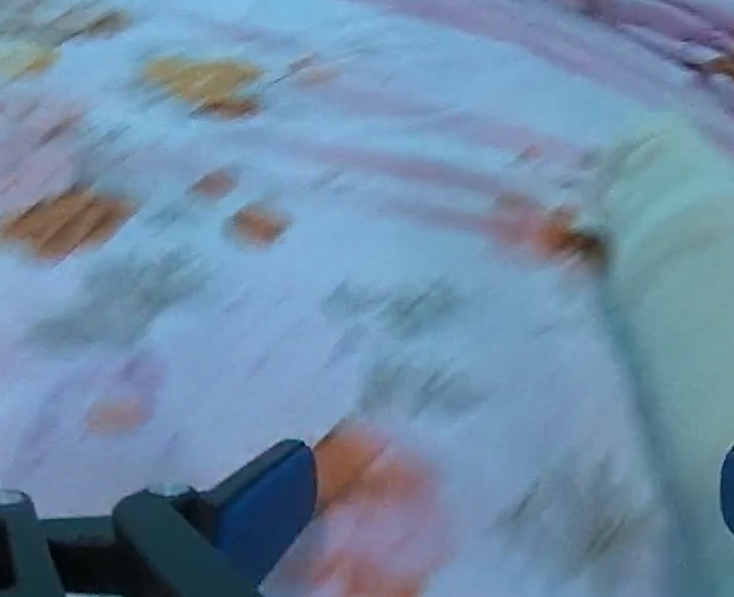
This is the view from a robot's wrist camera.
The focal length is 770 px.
### Calculate the distance from the sheet at 81,294 to point 571,68.
A string stretched from the sheet at 81,294 to point 571,68 would measure 44.4 cm.

### Distance from camera: which is greater, the sheet at 81,294 or point 83,136?
Of the two, the sheet at 81,294 and point 83,136, the farther is point 83,136.

### Which has the larger distance to the camera, point 571,68 or point 610,310?
Comparing point 610,310 and point 571,68, the more distant object is point 571,68.

### how far away is point 83,136 from point 204,401
A string stretched from point 204,401 to point 83,136 would measure 15.4 cm.

